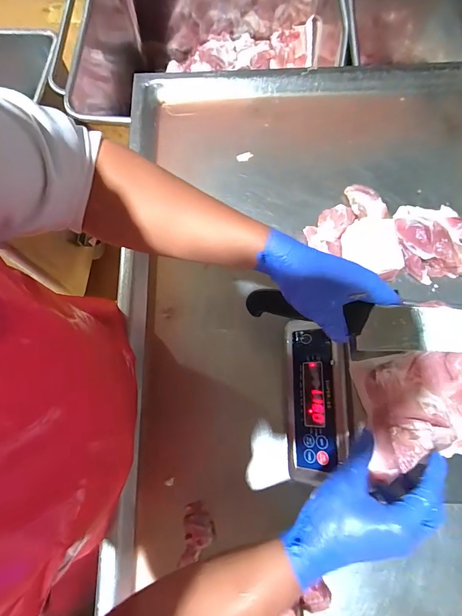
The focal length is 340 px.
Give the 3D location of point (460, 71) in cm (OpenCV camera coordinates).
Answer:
(43.4, -44.9, 63.6)

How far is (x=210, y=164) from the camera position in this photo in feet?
2.046

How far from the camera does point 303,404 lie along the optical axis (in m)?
0.482

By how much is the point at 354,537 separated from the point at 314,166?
0.551 m

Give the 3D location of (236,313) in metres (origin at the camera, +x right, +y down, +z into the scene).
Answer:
(0.011, 0.011, 0.687)

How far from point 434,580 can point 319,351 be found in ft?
1.122

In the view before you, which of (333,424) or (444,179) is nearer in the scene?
(333,424)

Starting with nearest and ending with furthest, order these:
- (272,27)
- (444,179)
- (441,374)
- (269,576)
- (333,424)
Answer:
(269,576) < (441,374) < (333,424) < (444,179) < (272,27)

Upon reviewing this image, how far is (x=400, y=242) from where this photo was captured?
55.7cm

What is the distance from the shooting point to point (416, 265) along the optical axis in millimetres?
551

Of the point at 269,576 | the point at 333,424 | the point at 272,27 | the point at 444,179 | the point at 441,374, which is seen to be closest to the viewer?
the point at 269,576

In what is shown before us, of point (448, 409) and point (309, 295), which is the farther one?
point (448, 409)

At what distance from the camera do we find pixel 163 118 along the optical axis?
643 millimetres

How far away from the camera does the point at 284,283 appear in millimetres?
334

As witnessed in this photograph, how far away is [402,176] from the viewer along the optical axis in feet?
1.966

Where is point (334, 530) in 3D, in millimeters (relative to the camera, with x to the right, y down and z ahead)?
(94, 200, 312)

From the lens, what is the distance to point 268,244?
325mm

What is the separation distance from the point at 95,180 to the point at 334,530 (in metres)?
0.379

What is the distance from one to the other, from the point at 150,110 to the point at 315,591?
0.816 m

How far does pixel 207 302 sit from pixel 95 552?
42.5cm

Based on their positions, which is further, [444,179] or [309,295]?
[444,179]

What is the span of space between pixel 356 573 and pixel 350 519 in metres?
0.235

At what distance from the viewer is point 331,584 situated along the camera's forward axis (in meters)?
0.466
